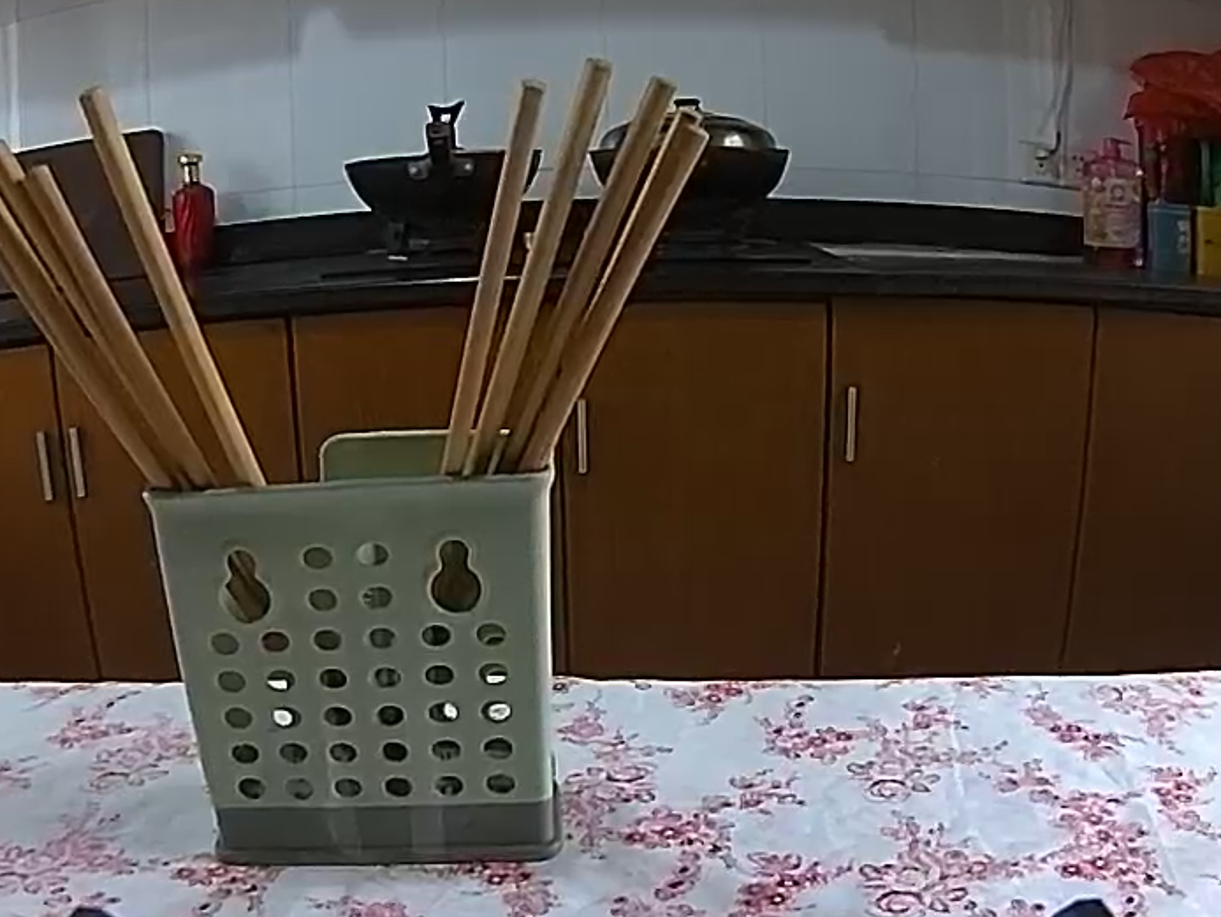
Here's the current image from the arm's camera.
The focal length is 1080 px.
**Moving the pale patterned holder located at x=365, y=620 which way, left or right, would make it more off-centre in the picture?
A) right B) left**
B) left

**If only the left half of the picture were blacked out, would the pale patterned holder located at x=365, y=620 be mostly blacked out too?
A) no B) yes**
B) yes

